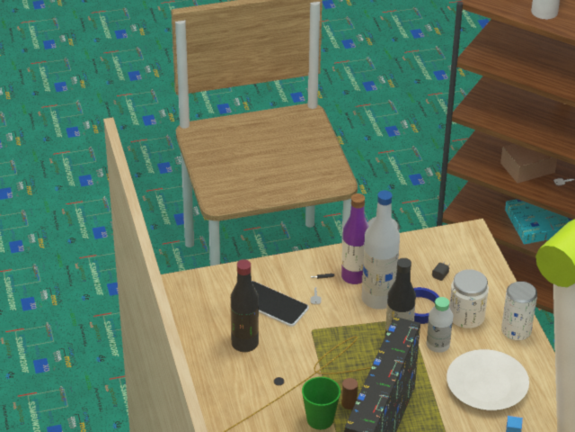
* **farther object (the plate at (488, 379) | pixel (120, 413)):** pixel (120, 413)
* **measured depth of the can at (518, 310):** 3.48 meters
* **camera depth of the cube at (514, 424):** 3.32 meters
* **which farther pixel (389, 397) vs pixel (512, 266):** pixel (512, 266)
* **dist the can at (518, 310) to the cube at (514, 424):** 0.27 meters
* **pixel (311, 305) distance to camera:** 3.62 meters
